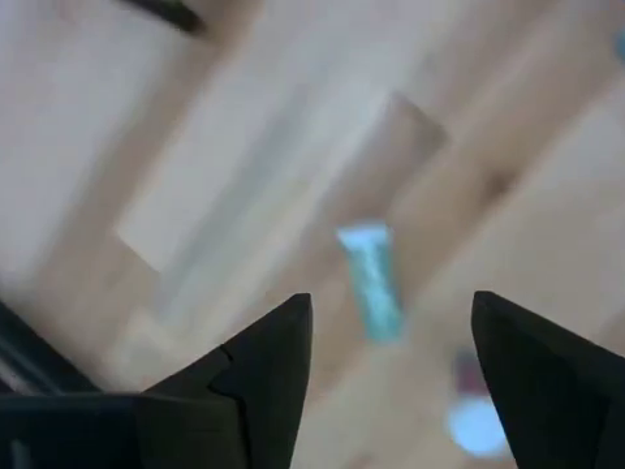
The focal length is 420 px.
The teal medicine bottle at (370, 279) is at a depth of 0.24 m.
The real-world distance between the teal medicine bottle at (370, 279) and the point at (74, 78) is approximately 0.23 m.
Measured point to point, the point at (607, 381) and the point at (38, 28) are 0.35 m apart.
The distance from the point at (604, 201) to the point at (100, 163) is 0.31 m.
